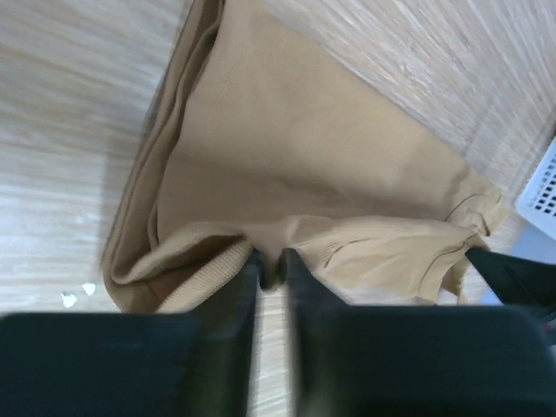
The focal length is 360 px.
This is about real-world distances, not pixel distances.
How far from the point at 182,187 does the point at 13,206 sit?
0.241 feet

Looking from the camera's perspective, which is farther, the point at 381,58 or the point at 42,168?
the point at 381,58

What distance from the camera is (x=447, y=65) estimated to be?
296 millimetres

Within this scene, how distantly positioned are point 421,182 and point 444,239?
0.205 feet

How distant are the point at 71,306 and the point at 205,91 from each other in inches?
5.08

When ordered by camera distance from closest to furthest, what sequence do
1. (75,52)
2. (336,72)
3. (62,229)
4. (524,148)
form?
(75,52) < (62,229) < (336,72) < (524,148)

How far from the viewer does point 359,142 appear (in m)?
0.263

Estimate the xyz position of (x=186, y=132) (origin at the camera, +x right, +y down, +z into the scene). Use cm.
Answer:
(-4.6, -3.8, 18.0)

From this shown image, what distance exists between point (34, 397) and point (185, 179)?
0.549ft

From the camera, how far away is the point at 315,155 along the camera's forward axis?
0.242m

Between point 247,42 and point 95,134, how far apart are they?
0.278 ft

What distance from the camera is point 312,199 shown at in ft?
0.847

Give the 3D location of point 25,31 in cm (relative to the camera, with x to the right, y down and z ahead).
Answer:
(-9.0, -6.3, 12.8)

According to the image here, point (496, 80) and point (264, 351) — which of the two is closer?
point (264, 351)

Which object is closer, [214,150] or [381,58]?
[214,150]

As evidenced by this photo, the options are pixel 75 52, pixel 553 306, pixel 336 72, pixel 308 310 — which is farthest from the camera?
pixel 553 306

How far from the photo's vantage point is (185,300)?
18.7cm

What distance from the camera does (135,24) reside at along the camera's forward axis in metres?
0.147

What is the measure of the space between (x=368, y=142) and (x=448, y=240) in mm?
158

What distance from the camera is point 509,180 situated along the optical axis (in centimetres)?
51.5

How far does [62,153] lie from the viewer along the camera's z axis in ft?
0.497

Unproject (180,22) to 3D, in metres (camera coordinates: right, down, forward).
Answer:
(-0.043, -0.082, 0.157)

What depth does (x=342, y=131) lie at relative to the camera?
0.248m
